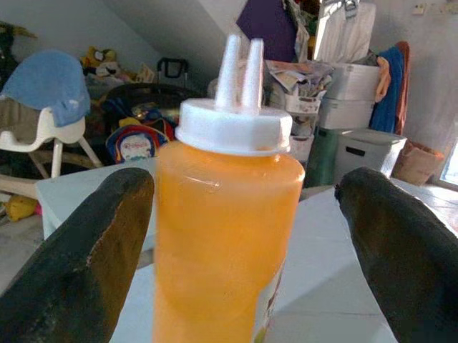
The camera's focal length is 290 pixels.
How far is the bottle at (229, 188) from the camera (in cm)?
9.9
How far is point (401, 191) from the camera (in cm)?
7.9
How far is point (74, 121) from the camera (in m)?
1.192
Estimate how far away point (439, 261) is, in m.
0.060
